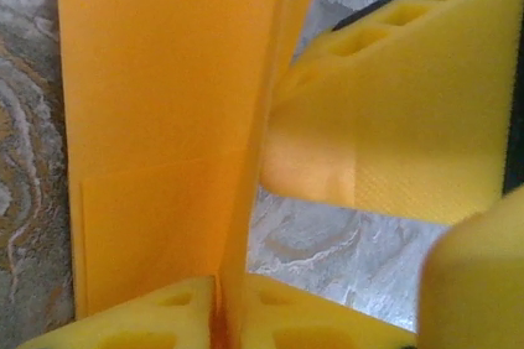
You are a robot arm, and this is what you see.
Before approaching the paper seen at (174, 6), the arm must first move 1.0 centimetres to the left and 5.1 centimetres up.
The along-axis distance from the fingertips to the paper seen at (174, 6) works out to 2.5 centimetres.
